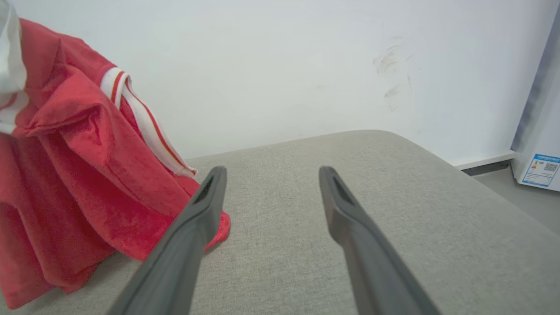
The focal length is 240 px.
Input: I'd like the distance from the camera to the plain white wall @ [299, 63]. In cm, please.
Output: About 60 cm.
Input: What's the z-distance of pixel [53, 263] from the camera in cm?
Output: About 19 cm.
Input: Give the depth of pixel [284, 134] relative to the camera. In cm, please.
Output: About 67 cm.
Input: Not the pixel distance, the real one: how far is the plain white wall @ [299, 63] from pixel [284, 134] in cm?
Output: About 19 cm.
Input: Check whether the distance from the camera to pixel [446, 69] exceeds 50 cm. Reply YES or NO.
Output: YES.
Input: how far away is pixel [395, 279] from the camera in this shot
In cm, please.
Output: About 6 cm.
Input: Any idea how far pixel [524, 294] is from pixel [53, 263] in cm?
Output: About 42 cm.
